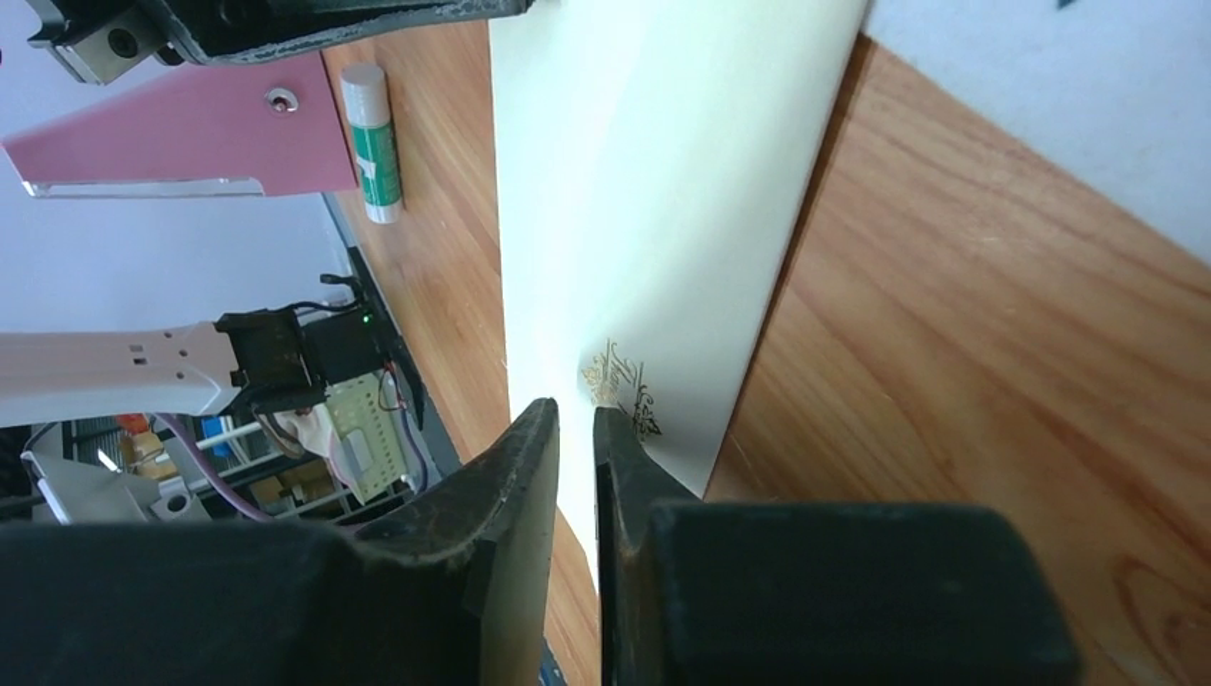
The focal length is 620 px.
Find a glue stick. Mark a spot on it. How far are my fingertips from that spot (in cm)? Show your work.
Where the fingertips would meet: at (574, 413), depth ≈ 14.9 cm
Glue stick: at (363, 79), depth ≈ 27.2 cm
Forward = object depth - fingertip depth = 27.2 - 14.9 = 12.3 cm
Right of the fingertips ≈ -9.9 cm
Down from the fingertips ≈ -13.4 cm
Distance = √(forward² + right² + down²) = √(12.3² + (-9.9)² + (-13.4)²) = 20.7 cm
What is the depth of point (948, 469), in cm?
7.8
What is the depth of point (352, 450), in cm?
87.2
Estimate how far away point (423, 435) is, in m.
0.589
